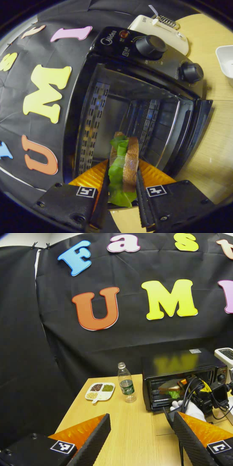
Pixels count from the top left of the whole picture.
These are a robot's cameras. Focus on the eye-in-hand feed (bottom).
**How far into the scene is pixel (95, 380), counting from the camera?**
Roughly 83.6 cm from the viewpoint.

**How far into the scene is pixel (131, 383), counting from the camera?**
Roughly 55.4 cm from the viewpoint.

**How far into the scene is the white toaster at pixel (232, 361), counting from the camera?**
Roughly 41.6 cm from the viewpoint.

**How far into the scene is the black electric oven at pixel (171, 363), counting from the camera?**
Roughly 48.6 cm from the viewpoint.

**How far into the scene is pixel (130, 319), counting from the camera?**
Roughly 80.7 cm from the viewpoint.

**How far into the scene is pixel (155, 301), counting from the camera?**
Roughly 75.6 cm from the viewpoint.

